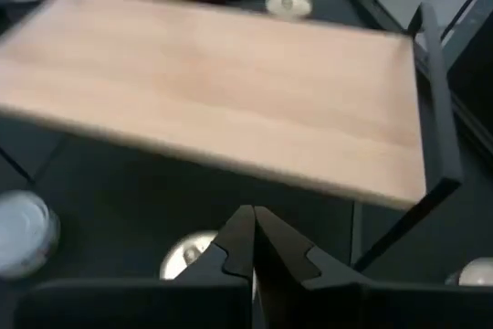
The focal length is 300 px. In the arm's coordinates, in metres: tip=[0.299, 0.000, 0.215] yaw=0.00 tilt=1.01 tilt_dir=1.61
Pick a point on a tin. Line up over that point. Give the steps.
Tin: pixel (187, 254)
Where the gripper would land: (253, 276)
Error right in the image ≈ -0.060 m
Error up in the image ≈ 0.051 m
Image right, in the arm's axes = (cos(yaw), sin(yaw)) = (cos(0.00), sin(0.00)) = (1.000, 0.000)
Image up, in the arm's axes = (-sin(yaw), cos(yaw)) = (0.000, 1.000)
Move = error right × image right + error up × image up = -0.060 × (1.000, 0.000) + 0.051 × (0.000, 1.000) = (-0.060, 0.051) m
New position = tip + move = (0.299, 0.000) + (-0.060, 0.051) = (0.239, 0.051) m
Length of the move = √((-0.060)² + 0.051²) = 0.079 m
Lined up already (within 0.02 m)? 0.079 ≥ 0.02, so no
